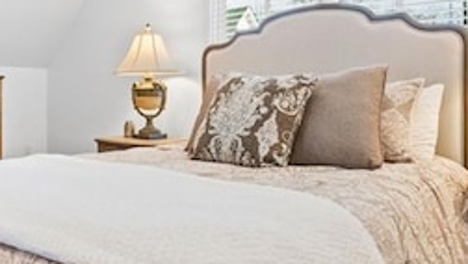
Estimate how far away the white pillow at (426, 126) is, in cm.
234.6
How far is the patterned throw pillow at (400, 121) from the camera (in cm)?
226.0
